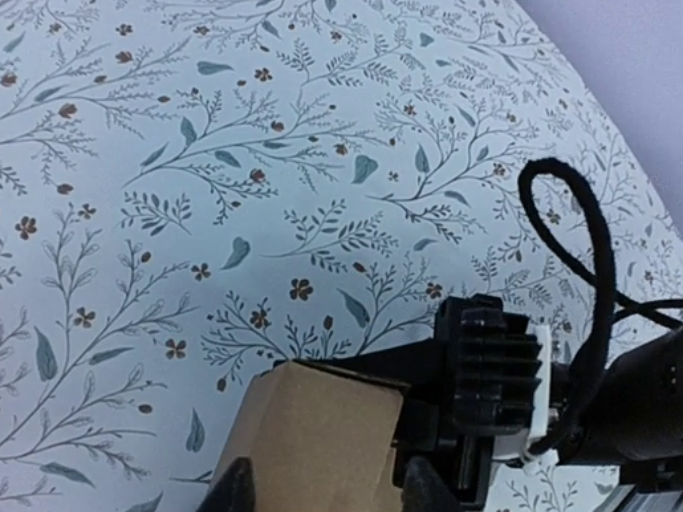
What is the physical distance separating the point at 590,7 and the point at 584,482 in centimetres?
67.5

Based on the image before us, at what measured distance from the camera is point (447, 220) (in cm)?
37.5

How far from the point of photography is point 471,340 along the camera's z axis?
0.402ft

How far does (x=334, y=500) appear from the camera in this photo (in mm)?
142

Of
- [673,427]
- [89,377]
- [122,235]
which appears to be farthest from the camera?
[122,235]

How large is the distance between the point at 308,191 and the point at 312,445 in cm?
22.4

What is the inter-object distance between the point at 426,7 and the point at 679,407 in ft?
1.768

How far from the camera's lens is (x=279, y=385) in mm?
161

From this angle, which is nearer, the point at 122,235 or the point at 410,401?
the point at 410,401

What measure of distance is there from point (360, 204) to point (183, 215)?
0.135 m

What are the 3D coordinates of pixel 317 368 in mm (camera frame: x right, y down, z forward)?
(-9, 42, 167)

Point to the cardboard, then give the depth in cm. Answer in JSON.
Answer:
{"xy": [321, 454], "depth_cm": 14.9}

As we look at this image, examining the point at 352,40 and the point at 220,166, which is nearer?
the point at 220,166

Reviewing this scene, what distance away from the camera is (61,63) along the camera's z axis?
315 millimetres

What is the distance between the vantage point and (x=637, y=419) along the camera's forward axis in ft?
0.517

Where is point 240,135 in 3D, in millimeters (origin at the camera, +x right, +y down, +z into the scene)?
(-79, -95, 342)

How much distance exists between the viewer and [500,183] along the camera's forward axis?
1.370 ft

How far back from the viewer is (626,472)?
213mm
